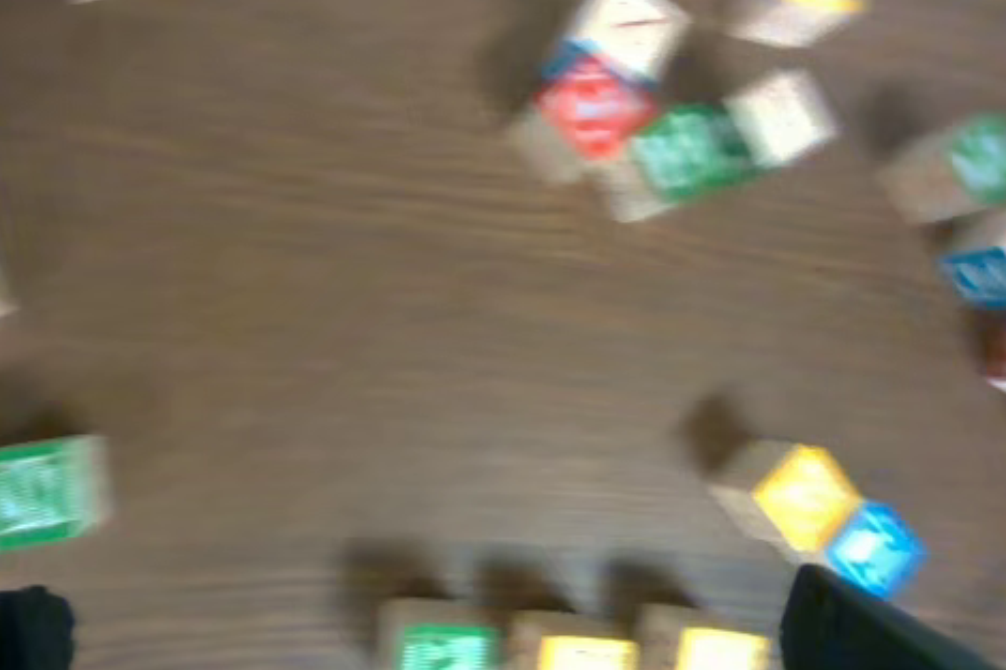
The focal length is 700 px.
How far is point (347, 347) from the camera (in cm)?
26.2
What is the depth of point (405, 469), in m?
0.265
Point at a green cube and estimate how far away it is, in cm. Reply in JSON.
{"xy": [35, 484], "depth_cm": 21.1}
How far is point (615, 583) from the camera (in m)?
0.280
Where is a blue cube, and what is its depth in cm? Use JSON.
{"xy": [872, 553], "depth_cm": 26.9}
